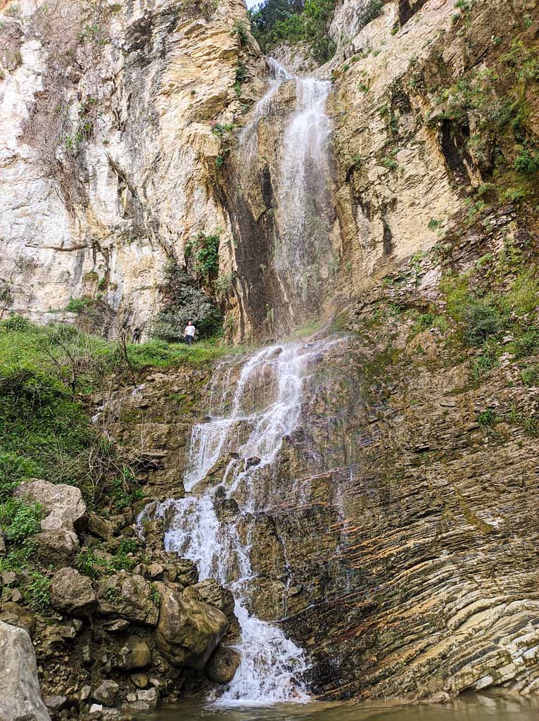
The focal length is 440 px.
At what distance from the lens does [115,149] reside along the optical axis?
72.6 ft

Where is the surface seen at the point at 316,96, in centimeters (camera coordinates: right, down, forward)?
(201, -1134, 1878)

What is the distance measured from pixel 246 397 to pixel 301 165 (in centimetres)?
1047

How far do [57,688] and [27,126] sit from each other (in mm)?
26740

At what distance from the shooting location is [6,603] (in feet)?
18.6

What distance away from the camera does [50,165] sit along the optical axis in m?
22.7

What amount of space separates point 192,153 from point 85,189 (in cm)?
616

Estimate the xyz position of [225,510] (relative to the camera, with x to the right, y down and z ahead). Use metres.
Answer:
(-0.93, 3.18, 9.30)

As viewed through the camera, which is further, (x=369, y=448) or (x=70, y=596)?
(x=369, y=448)

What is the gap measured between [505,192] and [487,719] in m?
11.3

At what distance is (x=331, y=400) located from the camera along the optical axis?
10945 mm

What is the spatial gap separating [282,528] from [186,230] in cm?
1530

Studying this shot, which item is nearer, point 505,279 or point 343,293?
point 505,279

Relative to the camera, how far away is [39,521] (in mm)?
7020

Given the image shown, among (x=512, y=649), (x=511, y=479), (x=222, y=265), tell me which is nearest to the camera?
(x=512, y=649)

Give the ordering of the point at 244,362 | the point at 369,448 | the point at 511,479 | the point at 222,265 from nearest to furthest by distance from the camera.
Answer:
the point at 511,479, the point at 369,448, the point at 244,362, the point at 222,265

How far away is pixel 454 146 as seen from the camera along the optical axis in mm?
13133

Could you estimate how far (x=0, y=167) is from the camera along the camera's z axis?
22891 mm

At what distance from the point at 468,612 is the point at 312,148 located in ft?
54.3

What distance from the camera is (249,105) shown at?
20.2 metres

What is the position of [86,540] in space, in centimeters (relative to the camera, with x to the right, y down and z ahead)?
(-320, 315, 766)

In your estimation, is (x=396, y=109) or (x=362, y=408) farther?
(x=396, y=109)

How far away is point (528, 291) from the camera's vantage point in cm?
992
